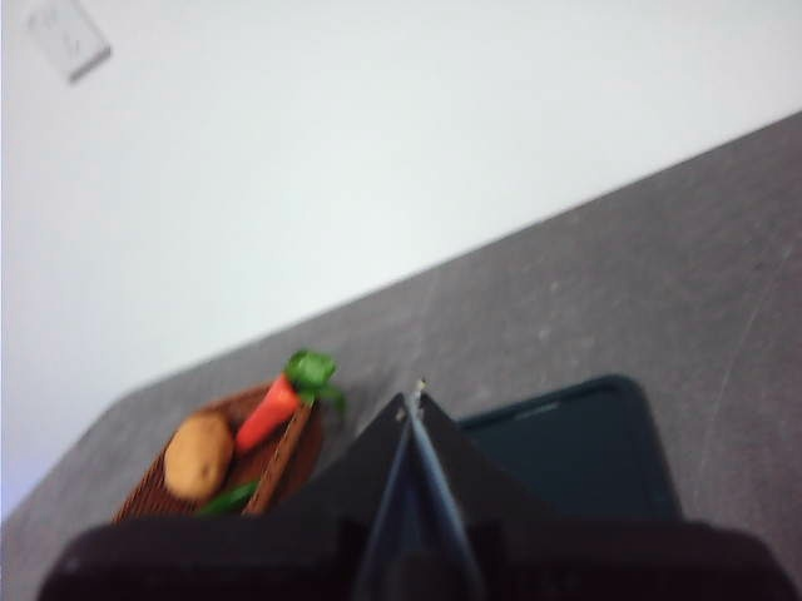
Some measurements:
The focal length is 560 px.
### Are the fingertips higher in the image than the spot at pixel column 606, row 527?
yes

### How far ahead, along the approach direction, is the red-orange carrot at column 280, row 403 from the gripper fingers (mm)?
352 mm

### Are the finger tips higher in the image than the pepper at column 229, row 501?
yes

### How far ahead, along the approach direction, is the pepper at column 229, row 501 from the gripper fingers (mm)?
303 mm

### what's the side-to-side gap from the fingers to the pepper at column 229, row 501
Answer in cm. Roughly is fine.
17 cm to the left

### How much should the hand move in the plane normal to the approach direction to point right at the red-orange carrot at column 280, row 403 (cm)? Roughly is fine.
12 cm to the left, 22 cm down

